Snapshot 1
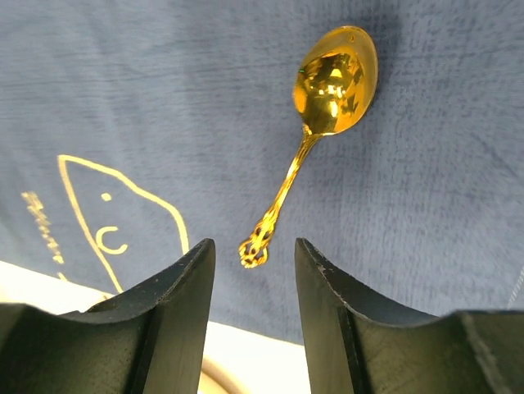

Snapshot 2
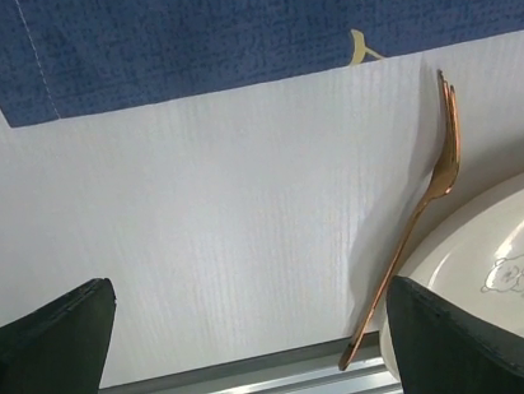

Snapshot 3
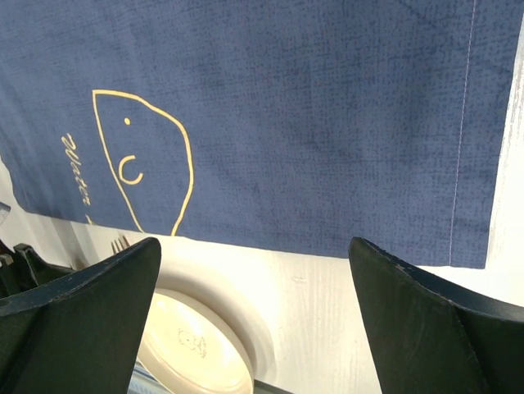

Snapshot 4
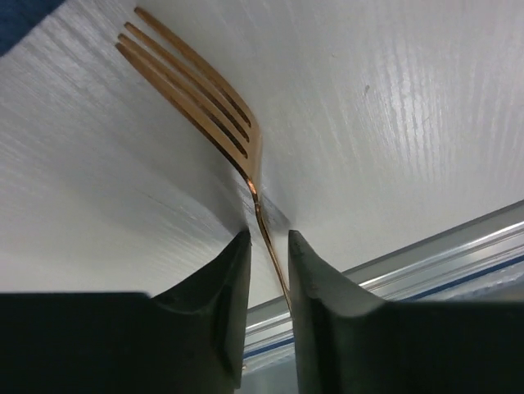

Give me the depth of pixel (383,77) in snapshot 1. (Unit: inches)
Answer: About 5.3 in.
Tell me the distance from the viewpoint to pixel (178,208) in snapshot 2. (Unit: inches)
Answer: About 9.4 in.
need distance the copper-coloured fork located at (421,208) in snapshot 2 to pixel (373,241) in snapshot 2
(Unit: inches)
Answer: About 1.4 in.
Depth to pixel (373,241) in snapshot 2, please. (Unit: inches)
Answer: About 11.0 in.
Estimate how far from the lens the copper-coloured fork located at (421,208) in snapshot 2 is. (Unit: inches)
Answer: About 10.1 in.
